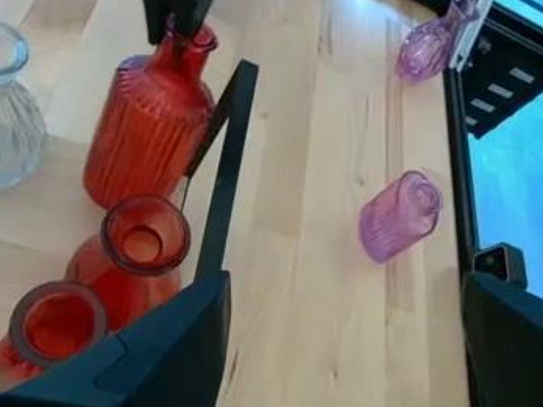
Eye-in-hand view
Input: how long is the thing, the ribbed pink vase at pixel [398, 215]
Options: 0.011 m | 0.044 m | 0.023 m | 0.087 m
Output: 0.087 m
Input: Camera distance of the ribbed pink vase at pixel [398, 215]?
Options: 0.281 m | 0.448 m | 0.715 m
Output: 0.448 m
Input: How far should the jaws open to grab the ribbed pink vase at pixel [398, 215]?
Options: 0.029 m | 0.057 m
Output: 0.057 m
